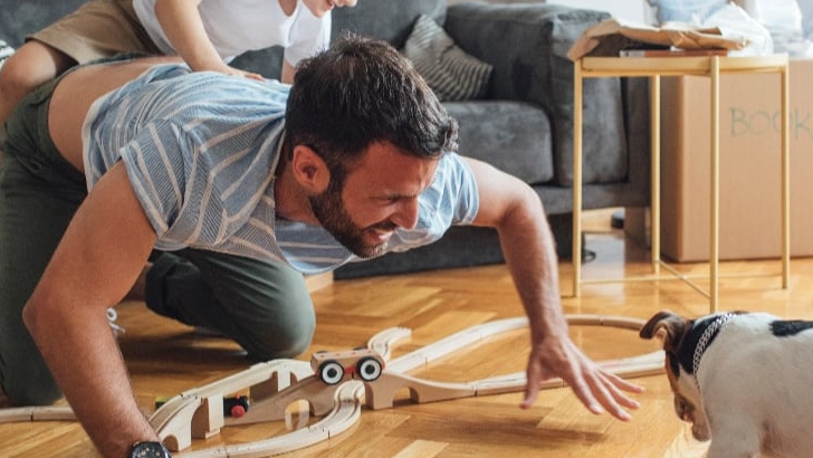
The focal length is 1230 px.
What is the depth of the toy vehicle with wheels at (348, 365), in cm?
176.2
